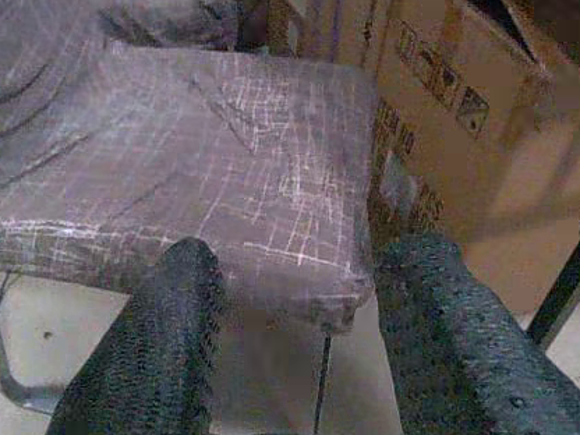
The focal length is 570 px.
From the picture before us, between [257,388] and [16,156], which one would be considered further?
[257,388]

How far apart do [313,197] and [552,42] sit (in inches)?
11.56

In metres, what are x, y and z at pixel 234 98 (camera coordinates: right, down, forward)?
(-0.067, -0.144, 0.686)

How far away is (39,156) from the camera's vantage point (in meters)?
0.587

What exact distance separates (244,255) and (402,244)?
42.3 centimetres

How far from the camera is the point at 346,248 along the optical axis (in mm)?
533

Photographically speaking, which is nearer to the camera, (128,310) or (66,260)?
(128,310)

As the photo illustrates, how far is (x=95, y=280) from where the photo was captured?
1.737 ft

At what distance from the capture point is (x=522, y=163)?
0.673m

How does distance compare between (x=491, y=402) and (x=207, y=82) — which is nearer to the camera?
(x=491, y=402)

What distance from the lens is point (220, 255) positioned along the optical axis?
20.00 inches

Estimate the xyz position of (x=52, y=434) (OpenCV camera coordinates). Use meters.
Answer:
(-0.027, 0.025, 0.062)

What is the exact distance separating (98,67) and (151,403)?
2.379 ft

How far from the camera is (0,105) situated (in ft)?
1.873

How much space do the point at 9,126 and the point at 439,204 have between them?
1.838 ft

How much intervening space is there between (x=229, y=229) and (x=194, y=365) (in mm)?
457

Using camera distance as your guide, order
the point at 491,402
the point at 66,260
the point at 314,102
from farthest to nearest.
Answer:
the point at 314,102
the point at 66,260
the point at 491,402

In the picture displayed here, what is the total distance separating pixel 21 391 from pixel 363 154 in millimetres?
600

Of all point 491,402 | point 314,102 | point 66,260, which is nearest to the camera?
point 491,402

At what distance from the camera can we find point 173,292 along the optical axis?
78mm

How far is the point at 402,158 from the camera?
2.881 feet

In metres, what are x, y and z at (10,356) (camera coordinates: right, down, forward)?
(-0.434, 0.216, 0.848)

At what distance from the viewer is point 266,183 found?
58.0 cm
